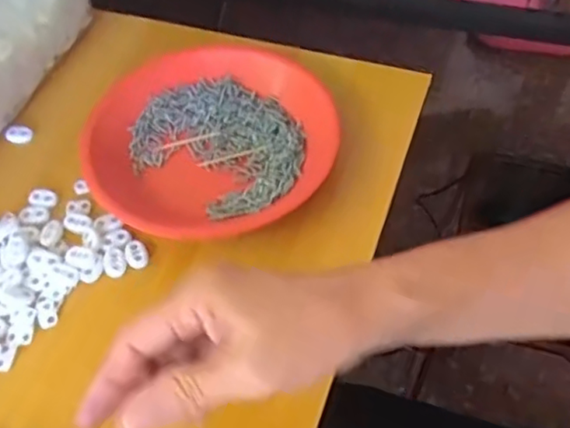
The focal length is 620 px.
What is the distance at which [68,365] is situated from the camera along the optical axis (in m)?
0.41

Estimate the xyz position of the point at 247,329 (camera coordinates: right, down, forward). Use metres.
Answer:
(-0.017, 0.051, 0.276)

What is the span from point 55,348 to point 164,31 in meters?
0.32

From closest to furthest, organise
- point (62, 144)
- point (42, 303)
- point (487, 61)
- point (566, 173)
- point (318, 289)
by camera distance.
point (318, 289), point (42, 303), point (62, 144), point (566, 173), point (487, 61)

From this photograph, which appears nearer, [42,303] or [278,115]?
[42,303]

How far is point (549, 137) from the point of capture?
3.888 ft

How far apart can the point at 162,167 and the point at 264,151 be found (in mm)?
82

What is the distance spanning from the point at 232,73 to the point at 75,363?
10.55 inches

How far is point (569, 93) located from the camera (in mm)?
1244

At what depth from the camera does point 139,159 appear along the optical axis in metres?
0.49

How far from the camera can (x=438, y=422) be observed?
49.5 centimetres

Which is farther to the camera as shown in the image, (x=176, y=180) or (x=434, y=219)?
(x=434, y=219)

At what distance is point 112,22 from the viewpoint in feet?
1.95

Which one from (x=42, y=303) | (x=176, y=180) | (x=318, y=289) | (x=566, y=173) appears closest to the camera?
(x=318, y=289)

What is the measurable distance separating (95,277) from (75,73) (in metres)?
0.24

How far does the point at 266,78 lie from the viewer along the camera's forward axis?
0.52m

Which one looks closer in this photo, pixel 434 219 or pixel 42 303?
pixel 42 303

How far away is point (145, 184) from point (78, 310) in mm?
111

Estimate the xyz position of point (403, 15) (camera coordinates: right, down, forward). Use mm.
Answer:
(135, -226, 712)

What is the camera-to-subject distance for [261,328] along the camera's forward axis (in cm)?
27.5

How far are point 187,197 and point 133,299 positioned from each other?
3.56 inches

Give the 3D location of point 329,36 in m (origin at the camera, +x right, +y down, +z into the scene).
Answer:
(0.088, -0.352, 1.231)

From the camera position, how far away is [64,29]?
547 millimetres
